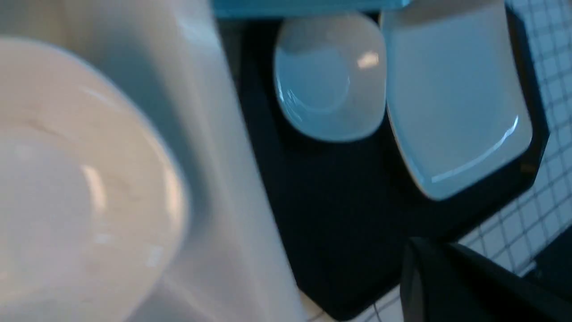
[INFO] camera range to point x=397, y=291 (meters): 0.417
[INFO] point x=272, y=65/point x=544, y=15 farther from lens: point x=544, y=15
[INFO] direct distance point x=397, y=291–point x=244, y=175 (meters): 0.294
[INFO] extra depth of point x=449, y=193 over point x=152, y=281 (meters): 0.275
